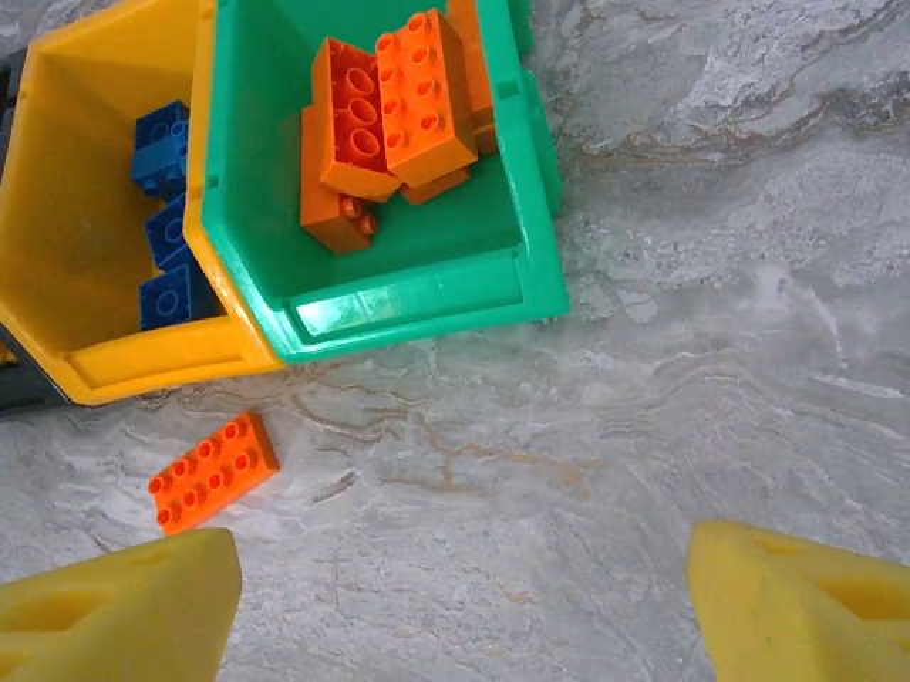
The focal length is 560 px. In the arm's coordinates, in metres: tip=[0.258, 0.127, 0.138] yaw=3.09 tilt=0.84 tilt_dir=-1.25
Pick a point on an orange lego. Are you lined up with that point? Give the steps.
Orange lego: pixel (213, 471)
Going straight down, the gripper lands at: (588, 536)
Offset right in the image ≈ -0.164 m
Offset up in the image ≈ 0.031 m
Image right, in the arm's axes = (cos(yaw), sin(yaw)) = (cos(3.09), sin(3.09)) = (-0.999, 0.052)
Image up, in the arm's axes = (-sin(yaw), cos(yaw)) = (-0.052, -0.999)
Move = offset right * image right + offset up * image up = -0.164 * (-0.999, 0.052) + 0.031 * (-0.052, -0.999) = (0.162, -0.039) m
Target = tip + move = (0.258, 0.127) + (0.162, -0.039) = (0.420, 0.088) m
Length of the move = sqrt(0.162^2 + (-0.039)^2) = 0.167 m
Lined up (within 0.02 m)? 0.167 >= 0.02, so no
